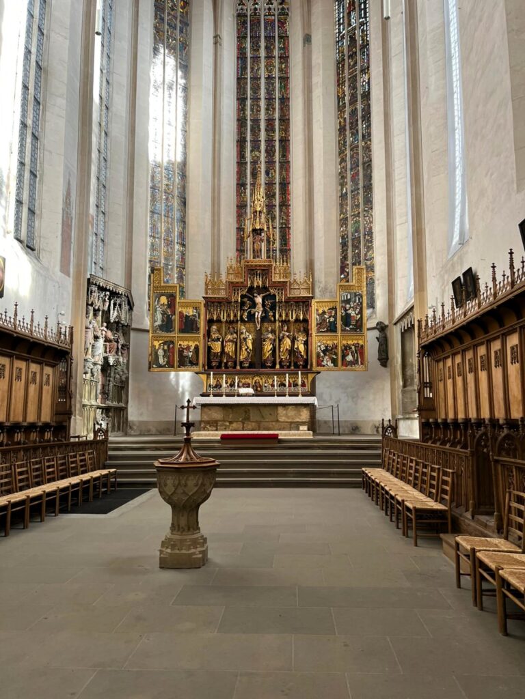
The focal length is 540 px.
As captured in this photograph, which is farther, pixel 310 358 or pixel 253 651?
pixel 310 358

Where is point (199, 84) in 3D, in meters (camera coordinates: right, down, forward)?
(-2.91, -12.32, 25.05)

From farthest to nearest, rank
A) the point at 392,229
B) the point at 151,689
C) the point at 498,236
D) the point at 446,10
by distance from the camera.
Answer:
the point at 392,229, the point at 446,10, the point at 498,236, the point at 151,689

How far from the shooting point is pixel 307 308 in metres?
17.8

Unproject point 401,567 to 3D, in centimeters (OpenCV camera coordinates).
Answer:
(139, 218, 536)

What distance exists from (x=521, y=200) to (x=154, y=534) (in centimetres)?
821

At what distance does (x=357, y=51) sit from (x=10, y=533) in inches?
956

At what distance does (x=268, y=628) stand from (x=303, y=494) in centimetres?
675

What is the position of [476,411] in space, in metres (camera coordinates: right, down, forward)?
(4.13, 1.21, 10.41)

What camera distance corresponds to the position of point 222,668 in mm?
3162

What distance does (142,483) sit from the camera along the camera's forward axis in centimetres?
1180

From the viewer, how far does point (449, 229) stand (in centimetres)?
1432

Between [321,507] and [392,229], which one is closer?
[321,507]

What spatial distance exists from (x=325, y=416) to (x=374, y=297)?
532 cm

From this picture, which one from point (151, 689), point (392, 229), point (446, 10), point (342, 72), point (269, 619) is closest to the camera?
point (151, 689)

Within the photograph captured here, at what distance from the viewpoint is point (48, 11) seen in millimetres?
16188

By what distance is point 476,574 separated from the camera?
4.24 m

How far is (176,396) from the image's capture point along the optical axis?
2209cm

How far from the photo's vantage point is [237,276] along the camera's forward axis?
18078 millimetres

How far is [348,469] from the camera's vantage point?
1220 centimetres

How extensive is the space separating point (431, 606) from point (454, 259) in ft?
34.8

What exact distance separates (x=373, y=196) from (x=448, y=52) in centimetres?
788

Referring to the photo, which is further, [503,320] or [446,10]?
[446,10]
